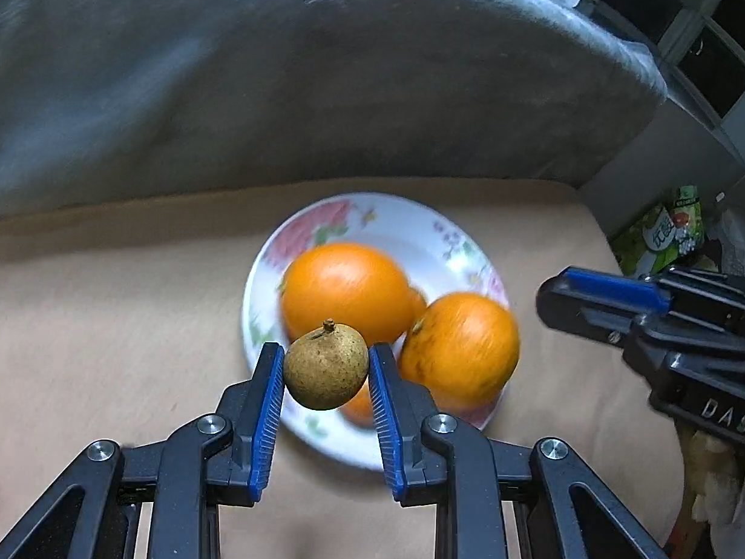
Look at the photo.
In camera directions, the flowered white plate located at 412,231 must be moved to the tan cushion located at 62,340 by 0.23 m left, 0.07 m down and 0.08 m back.
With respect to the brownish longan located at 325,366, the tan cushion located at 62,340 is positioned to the left in the frame.
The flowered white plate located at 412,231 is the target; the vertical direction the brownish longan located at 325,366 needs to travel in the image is up.
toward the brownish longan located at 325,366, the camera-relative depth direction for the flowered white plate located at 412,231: closer
